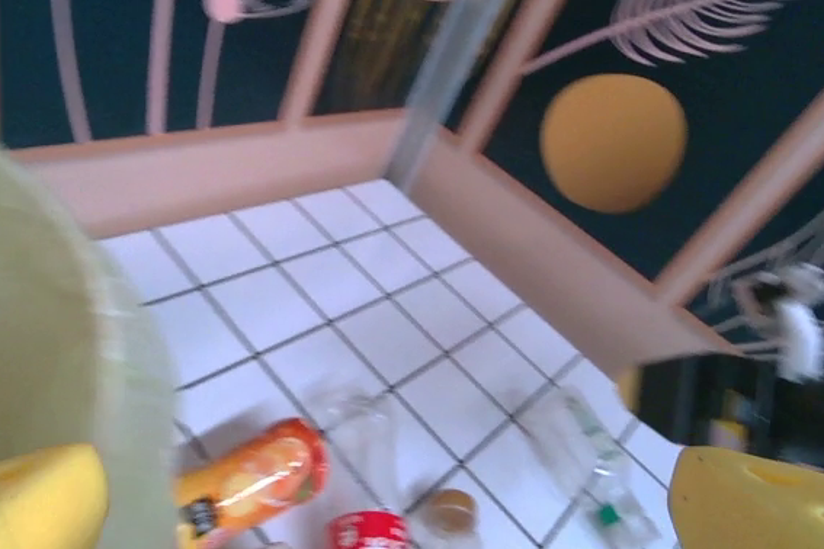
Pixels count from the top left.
The physical width of the brown cap comes out to 4.0 centimeters.
